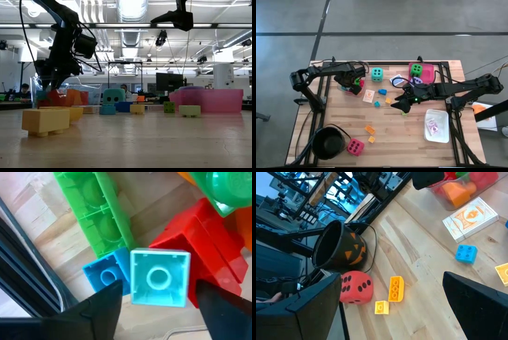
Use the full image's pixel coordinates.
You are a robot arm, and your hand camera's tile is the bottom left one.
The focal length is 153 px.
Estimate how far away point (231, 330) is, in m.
0.069
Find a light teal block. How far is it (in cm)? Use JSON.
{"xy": [159, 278], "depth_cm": 8.9}
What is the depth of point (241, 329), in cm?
6.2
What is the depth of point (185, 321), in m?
0.202
